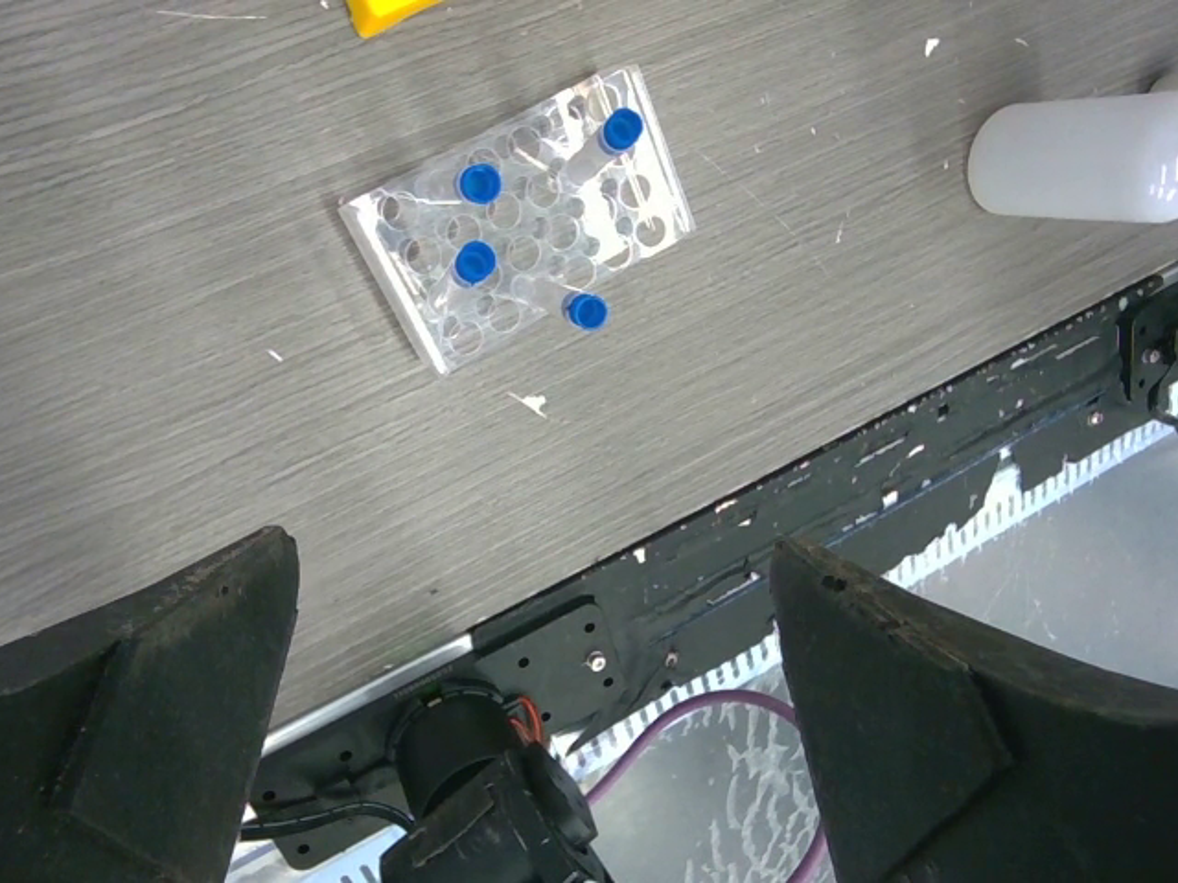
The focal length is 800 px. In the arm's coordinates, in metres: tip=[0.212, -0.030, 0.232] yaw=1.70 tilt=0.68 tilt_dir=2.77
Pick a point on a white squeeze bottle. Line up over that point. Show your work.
White squeeze bottle: pixel (1127, 157)
Going straight down, the gripper lands at: (354, 352)
Error right in the image ≈ 0.346 m
Error up in the image ≈ 0.084 m
Image right, in the arm's axes = (cos(yaw), sin(yaw)) = (cos(1.70), sin(1.70)) = (-0.129, 0.992)
Image up, in the arm's axes = (-sin(yaw), cos(yaw)) = (-0.992, -0.129)
Move = error right * image right + error up * image up = 0.346 * (-0.129, 0.992) + 0.084 * (-0.992, -0.129) = (-0.128, 0.332) m
Target = tip + move = (0.212, -0.030) + (-0.128, 0.332) = (0.084, 0.302) m
Length of the move = sqrt((-0.128)^2 + 0.332^2) = 0.356 m
Lined up before the move (within 0.02 m)? 0.356 >= 0.02, so no
